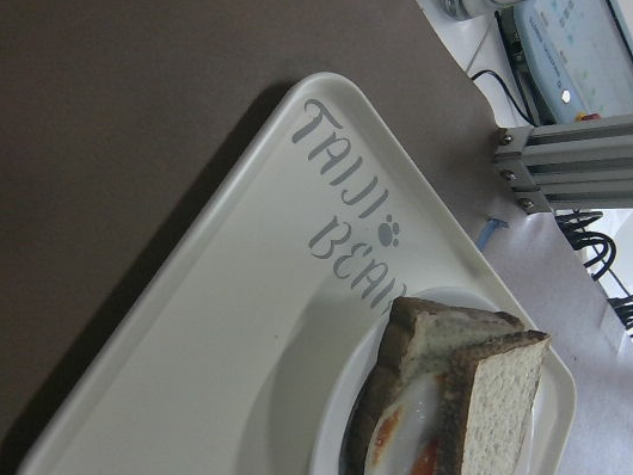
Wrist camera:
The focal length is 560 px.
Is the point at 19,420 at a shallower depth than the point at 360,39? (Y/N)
Y
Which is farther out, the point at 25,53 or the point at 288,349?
point at 288,349
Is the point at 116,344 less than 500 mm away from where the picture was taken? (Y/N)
Y
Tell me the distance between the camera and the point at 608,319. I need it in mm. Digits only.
541
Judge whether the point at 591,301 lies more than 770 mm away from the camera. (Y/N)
N
